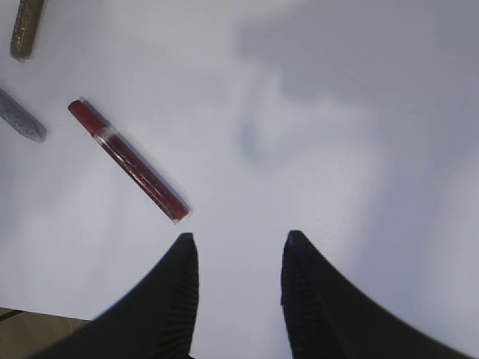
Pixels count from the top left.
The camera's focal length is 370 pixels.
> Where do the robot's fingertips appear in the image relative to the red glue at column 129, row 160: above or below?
Below.
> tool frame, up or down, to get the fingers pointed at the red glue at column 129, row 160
Down.
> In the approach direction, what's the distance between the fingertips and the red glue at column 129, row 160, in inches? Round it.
7 in.
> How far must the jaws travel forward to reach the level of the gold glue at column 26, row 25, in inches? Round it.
9 in.
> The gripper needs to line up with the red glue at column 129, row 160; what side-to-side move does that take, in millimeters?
84 mm left.
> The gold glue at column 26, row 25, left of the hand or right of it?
Left.
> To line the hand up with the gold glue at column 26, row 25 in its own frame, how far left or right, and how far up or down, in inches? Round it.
7 in left and 2 in up.
